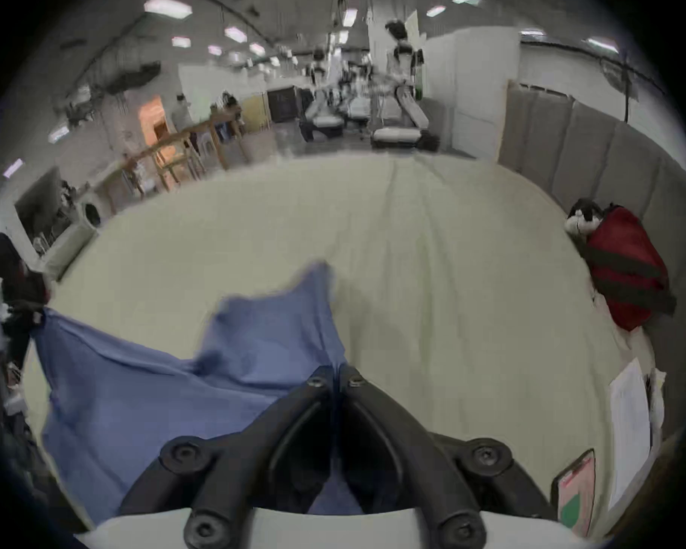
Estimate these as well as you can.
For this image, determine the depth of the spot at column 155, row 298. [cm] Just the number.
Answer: 26.3
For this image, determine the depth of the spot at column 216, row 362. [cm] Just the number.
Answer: 16.8
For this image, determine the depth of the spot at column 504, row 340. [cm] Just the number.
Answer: 18.5
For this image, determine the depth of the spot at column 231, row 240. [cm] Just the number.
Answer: 35.0
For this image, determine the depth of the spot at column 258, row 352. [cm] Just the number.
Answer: 17.5
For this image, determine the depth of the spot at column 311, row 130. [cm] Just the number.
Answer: 281.8
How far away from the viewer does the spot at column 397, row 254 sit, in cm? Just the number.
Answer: 29.1
